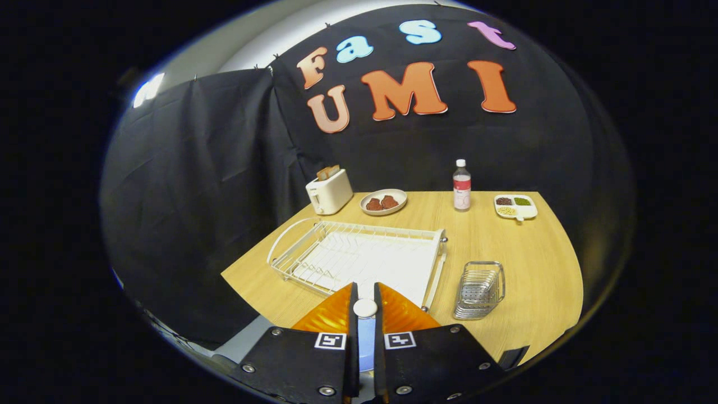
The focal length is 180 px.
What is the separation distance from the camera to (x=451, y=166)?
2.279 ft

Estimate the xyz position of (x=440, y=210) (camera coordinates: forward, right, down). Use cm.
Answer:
(58.3, 25.4, 0.2)

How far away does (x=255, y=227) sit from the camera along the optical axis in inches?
37.92

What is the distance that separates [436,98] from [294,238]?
2.750 ft

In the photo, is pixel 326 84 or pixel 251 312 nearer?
pixel 326 84

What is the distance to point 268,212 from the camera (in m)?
1.028

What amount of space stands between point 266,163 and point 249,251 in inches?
24.74

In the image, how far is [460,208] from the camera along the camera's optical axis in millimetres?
530

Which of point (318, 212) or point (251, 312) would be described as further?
point (251, 312)

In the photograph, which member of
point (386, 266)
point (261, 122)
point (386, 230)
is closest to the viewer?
point (386, 266)

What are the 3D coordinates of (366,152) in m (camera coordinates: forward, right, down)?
(0.874, 0.008, -0.326)

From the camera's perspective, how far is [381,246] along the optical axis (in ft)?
1.615

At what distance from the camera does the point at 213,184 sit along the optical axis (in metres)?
0.724

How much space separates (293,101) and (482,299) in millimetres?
1337

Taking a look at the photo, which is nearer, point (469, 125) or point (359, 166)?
point (469, 125)

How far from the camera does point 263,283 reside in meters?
0.454

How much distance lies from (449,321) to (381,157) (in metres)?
0.798

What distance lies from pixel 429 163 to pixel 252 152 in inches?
37.63

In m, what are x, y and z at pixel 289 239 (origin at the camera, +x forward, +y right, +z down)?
(0.653, -0.285, 0.130)

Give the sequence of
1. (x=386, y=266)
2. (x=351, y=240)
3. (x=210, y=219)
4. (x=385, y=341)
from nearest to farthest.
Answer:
(x=385, y=341) < (x=386, y=266) < (x=351, y=240) < (x=210, y=219)

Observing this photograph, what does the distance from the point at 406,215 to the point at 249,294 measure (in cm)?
59.0

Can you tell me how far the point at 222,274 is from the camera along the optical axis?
529mm

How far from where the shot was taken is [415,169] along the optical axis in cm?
79.0
